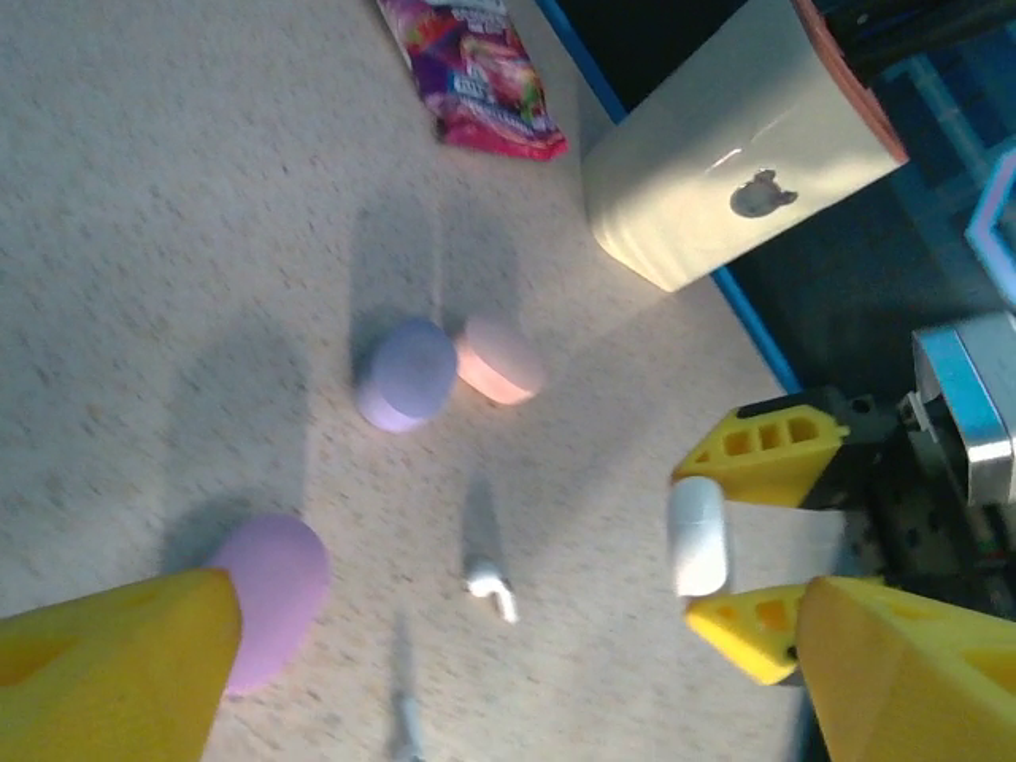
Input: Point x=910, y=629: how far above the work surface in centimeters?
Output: About 21.1 centimeters
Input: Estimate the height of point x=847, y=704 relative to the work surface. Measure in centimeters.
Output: About 19.8 centimeters
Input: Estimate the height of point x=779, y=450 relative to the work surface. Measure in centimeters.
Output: About 14.4 centimeters
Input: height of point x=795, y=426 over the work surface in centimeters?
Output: About 14.9 centimeters
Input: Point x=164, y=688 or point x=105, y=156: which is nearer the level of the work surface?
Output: Point x=105, y=156
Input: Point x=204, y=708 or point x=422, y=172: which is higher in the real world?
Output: Point x=204, y=708
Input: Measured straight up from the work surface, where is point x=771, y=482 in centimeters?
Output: About 13.1 centimeters
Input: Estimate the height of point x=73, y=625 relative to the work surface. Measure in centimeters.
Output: About 14.9 centimeters
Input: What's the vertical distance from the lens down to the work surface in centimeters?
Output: About 23.9 centimeters
